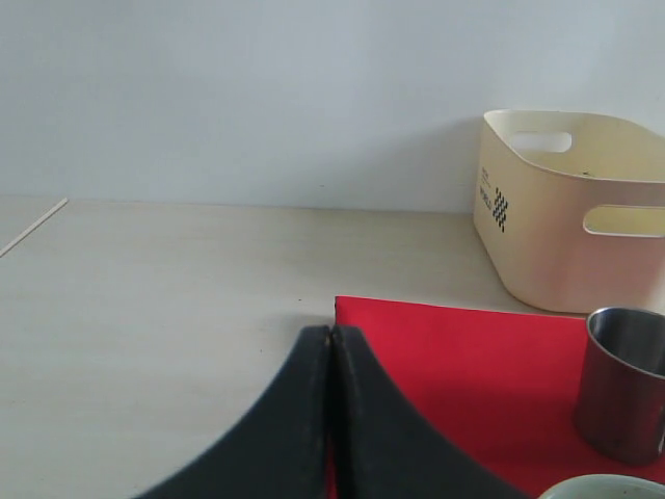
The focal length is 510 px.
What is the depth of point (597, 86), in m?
0.62
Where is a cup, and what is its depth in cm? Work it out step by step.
Pixel: (622, 379)
Opposite edges: (619, 308), (619, 461)
Size in pixels = 461 - 308 = 153 px
Actual size: about 10.1 cm
Distance = focal length * actual size / size in pixels = 510 * 10.1 / 153 = 33.7 cm
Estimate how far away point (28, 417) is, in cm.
36.6
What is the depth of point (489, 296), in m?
0.52
